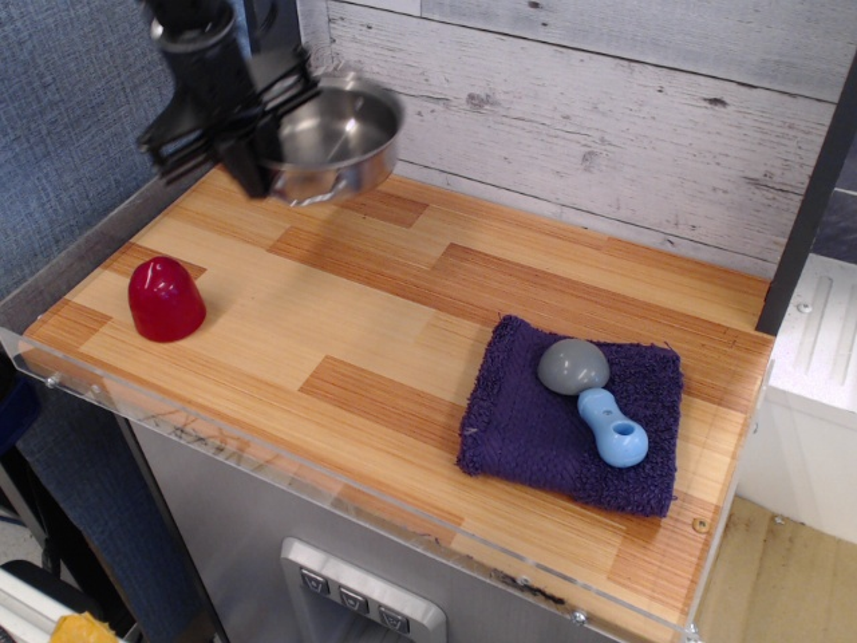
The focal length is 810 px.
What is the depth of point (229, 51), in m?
0.40
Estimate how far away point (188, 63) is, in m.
0.39
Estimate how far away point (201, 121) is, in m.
0.41
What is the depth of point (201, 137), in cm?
43.5
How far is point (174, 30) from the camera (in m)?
0.38
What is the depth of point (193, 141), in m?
0.43
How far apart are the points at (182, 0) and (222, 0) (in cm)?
2.8
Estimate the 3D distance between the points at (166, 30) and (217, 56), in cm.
2.6
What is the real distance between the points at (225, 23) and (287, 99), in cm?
6.8
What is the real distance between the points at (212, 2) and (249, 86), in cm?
5.2
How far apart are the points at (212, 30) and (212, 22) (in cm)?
0.4
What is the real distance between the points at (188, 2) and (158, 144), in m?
0.08
